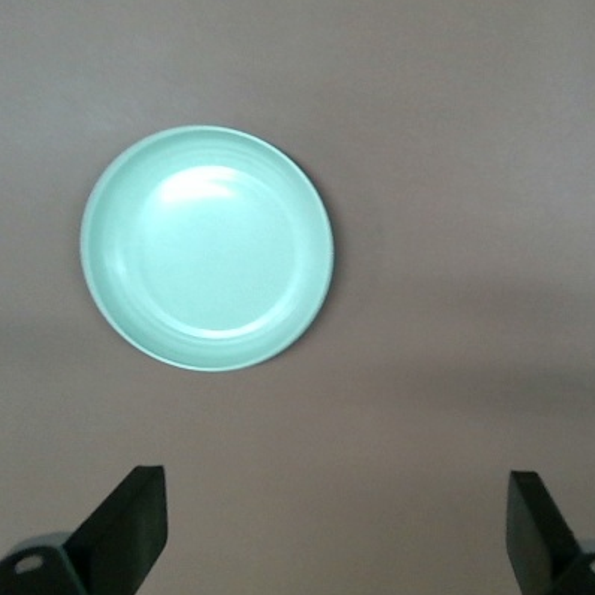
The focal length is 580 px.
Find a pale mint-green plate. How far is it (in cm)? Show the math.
Location: (210, 247)
Endpoints: (81, 248), (332, 248)
Size in the image = 332 - 81 = 251 px
Physical size ≈ 20.0 cm
Depth = focal length * physical size / size in the image = 580 * 20.0 / 251 = 46.2 cm
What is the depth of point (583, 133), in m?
0.51
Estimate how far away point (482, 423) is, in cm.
53.7
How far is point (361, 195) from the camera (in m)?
0.50
